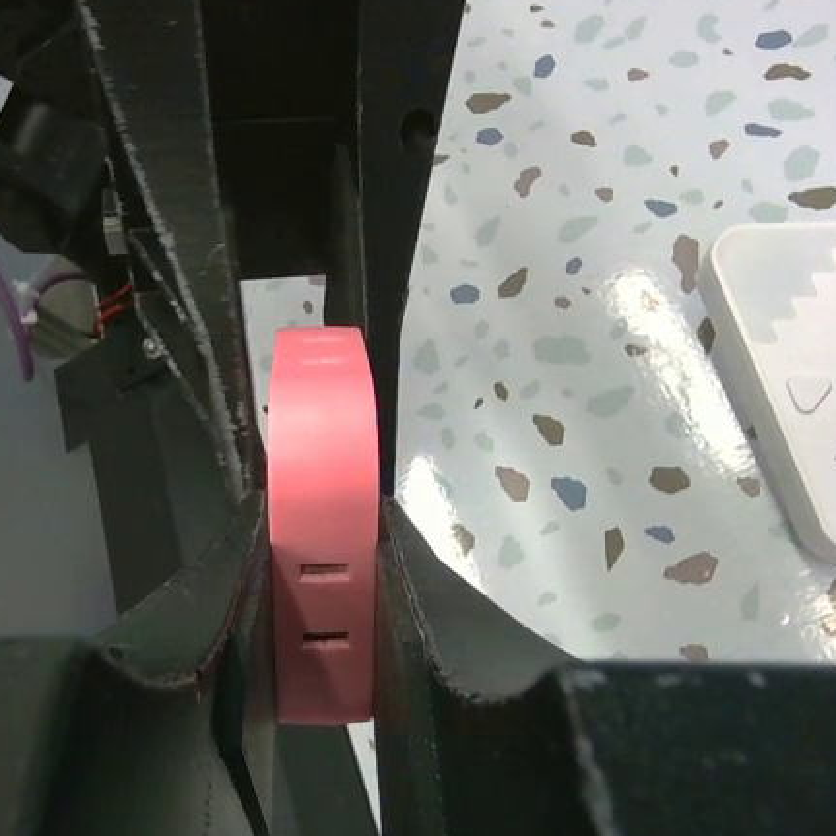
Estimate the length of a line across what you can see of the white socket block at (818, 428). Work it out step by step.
Physical size ≈ 12.6 cm
Edges: (818, 225), (818, 555)
Size in the image = 555 − 225 = 330 px
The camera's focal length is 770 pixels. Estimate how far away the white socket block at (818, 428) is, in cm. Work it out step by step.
Distance from the camera = focal length × physical size / size in the image = 770 × 12.6 / 330 = 29.4 cm
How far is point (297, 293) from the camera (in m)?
0.452
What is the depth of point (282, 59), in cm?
16.0
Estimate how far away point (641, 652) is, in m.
0.310
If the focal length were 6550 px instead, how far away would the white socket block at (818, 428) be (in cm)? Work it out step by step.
Distance from the camera = focal length × physical size / size in the image = 6550 × 12.6 / 330 = 250.1 cm
